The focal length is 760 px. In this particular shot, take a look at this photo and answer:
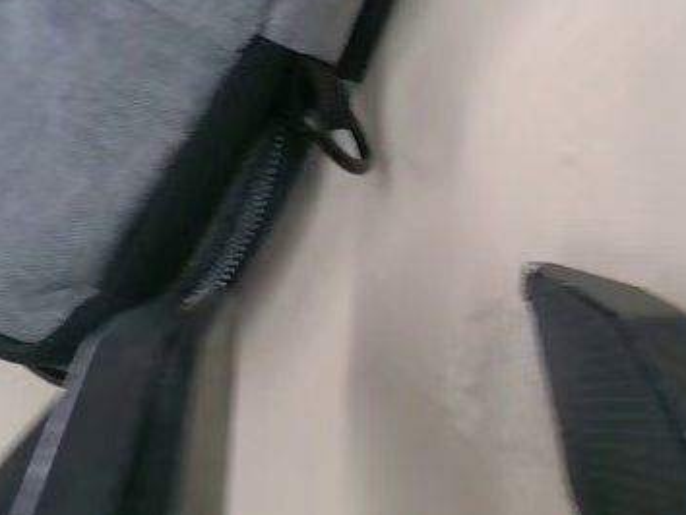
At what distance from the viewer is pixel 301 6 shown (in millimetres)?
113

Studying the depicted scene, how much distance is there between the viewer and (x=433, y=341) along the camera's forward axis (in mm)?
123

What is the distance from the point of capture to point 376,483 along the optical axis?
0.125m

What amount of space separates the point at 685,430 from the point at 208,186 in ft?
0.273

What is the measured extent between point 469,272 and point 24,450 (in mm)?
76

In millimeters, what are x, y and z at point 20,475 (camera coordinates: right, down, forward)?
(-26, 18, 61)

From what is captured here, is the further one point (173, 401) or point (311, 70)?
point (311, 70)

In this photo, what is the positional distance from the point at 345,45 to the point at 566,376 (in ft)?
0.226

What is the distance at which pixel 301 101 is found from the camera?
0.123 meters

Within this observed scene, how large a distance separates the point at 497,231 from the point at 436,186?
0.046ft

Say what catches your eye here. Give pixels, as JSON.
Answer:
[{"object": "small zipper ring", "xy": [343, 134]}]

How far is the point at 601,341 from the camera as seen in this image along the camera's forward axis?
0.253 ft

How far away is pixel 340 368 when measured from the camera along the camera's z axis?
0.134 meters

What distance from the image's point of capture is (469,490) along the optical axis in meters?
0.114

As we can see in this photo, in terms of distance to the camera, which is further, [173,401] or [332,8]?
[332,8]

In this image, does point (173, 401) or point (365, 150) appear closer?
point (173, 401)

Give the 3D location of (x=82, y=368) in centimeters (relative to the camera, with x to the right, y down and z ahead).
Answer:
(-2.4, 1.0, 6.9)

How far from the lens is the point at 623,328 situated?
73 mm
